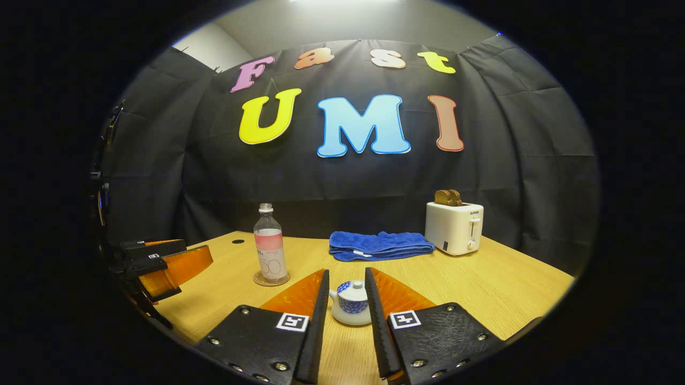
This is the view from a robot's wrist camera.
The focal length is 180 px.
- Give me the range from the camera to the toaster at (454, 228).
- 40.5 cm
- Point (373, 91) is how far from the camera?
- 66.9 cm
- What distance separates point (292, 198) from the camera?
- 70.2 cm
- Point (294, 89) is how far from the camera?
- 67.2 cm
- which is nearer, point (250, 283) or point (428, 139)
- Point (250, 283)
